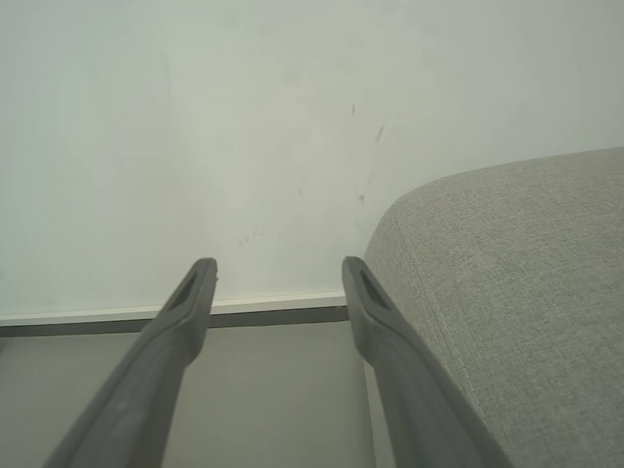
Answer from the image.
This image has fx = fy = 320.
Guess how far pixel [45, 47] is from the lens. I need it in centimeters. 41.0cm
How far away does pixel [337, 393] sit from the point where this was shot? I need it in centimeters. 48.8cm
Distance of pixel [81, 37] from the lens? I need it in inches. 15.9in
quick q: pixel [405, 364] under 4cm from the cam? no
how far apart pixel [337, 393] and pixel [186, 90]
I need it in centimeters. 49.4cm
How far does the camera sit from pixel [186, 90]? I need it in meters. 0.428m
